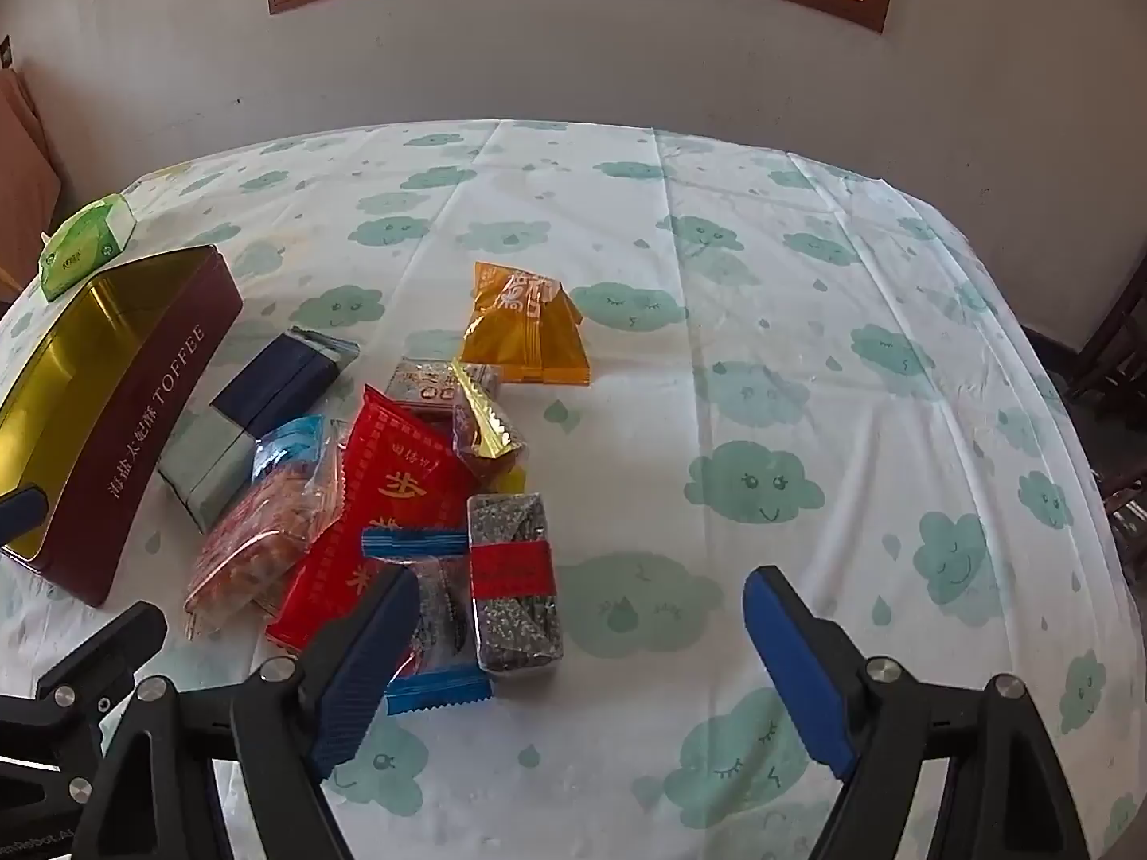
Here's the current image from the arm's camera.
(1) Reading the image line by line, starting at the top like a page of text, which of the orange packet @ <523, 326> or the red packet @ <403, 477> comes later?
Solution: the red packet
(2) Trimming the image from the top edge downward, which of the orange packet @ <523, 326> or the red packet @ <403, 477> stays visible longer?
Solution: the red packet
